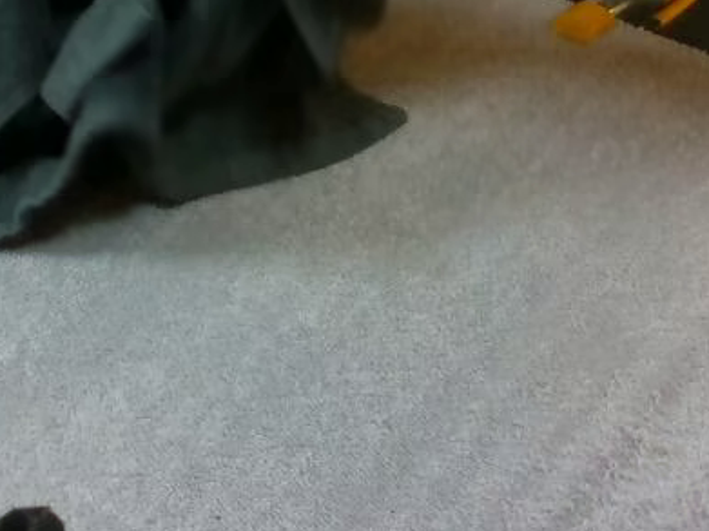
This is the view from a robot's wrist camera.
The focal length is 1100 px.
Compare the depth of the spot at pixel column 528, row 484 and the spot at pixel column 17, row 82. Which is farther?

spot at pixel column 17, row 82

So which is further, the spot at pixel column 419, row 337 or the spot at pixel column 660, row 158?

spot at pixel column 660, row 158

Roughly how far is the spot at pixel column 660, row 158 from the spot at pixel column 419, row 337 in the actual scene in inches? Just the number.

7.2

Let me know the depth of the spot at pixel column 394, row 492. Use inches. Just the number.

17.5

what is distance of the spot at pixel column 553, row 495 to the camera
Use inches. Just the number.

17.4

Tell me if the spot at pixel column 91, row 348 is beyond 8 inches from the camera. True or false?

true

